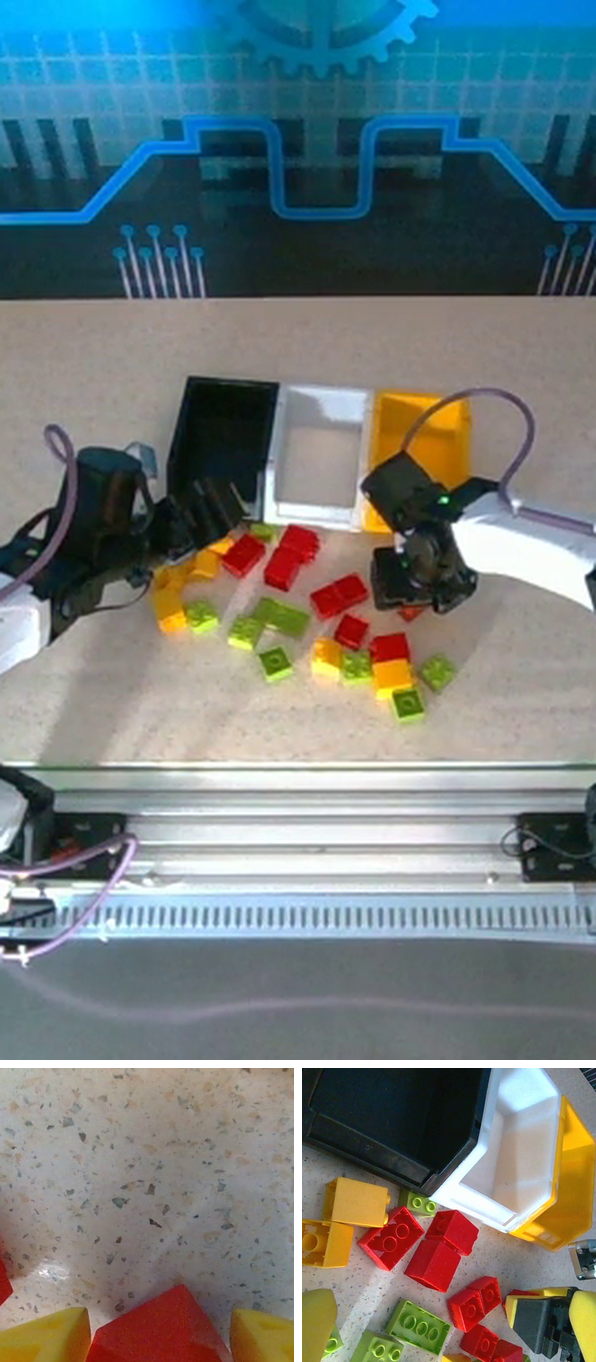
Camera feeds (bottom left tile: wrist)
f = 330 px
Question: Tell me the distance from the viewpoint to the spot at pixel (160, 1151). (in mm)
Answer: About 91 mm.

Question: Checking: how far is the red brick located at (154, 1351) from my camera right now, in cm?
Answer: About 8.3 cm.

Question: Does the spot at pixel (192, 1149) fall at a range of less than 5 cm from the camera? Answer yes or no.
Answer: No.

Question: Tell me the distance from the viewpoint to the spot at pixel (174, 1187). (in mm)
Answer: About 94 mm.

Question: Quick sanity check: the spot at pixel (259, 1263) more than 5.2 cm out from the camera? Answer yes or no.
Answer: Yes.

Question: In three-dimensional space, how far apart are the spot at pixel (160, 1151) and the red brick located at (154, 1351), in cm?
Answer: About 5.2 cm.

